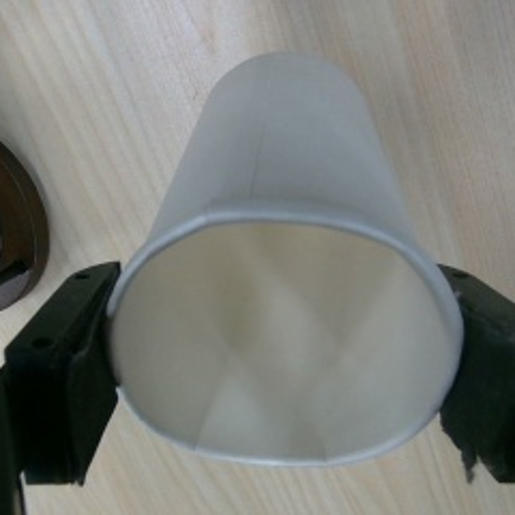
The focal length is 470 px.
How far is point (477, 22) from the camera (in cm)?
16.5
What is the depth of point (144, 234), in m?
0.229
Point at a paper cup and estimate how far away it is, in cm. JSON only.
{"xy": [286, 335], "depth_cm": 11.2}
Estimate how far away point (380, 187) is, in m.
0.076
